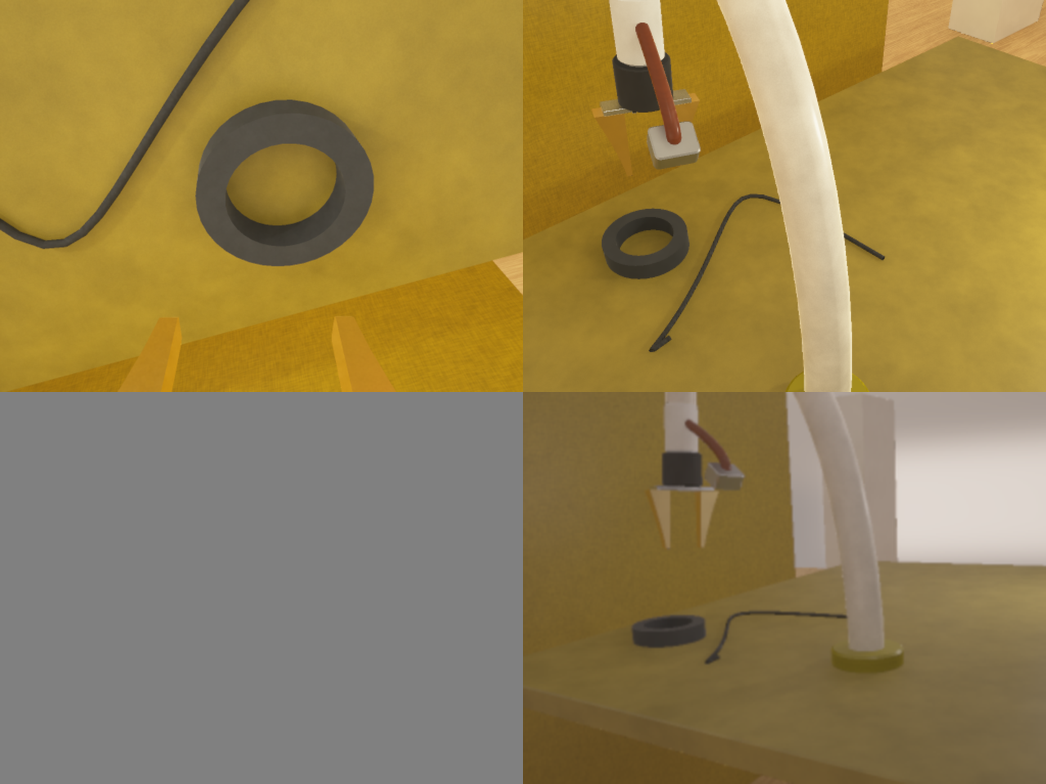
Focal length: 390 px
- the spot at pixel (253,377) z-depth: 54.3 cm
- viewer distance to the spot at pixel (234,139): 21.8 cm
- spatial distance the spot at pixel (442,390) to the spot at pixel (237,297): 30.8 cm
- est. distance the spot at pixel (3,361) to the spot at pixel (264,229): 26.6 cm
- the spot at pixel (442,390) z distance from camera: 45.5 cm
